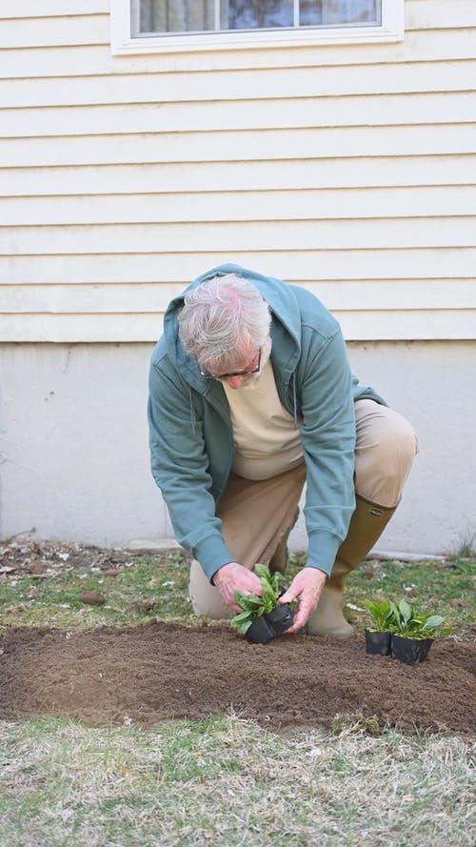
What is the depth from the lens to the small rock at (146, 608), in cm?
414.8
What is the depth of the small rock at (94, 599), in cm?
419.5
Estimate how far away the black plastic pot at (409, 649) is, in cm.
308.8
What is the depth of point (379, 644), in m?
3.162
